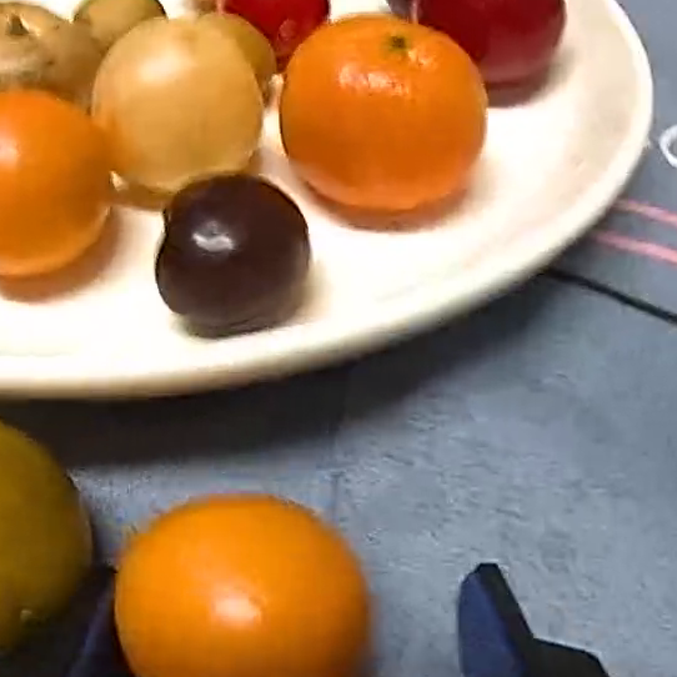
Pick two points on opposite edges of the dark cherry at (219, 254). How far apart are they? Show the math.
True size ≈ 2.7 cm
Edges: (158, 254), (310, 254)
Size in pixels = 310 - 158 = 152 px
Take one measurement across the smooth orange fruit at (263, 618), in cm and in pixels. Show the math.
True size ≈ 3.4 cm
Edges: (115, 618), (369, 618)
Size in pixels = 369 - 115 = 254 px
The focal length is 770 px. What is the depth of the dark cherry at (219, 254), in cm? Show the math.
Distance = focal length * true size / size in pixels = 770 * 2.7 / 152 = 13.7 cm
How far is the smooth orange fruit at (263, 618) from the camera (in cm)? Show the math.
Distance = focal length * true size / size in pixels = 770 * 3.4 / 254 = 10.3 cm
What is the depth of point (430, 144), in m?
0.148
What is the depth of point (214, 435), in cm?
14.1
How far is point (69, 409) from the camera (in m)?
0.143
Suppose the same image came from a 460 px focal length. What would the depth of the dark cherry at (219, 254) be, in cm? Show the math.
Distance = focal length * true size / size in pixels = 460 * 2.7 / 152 = 8.2 cm
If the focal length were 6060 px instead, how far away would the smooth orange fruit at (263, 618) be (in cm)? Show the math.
Distance = focal length * true size / size in pixels = 6060 * 3.4 / 254 = 81.1 cm
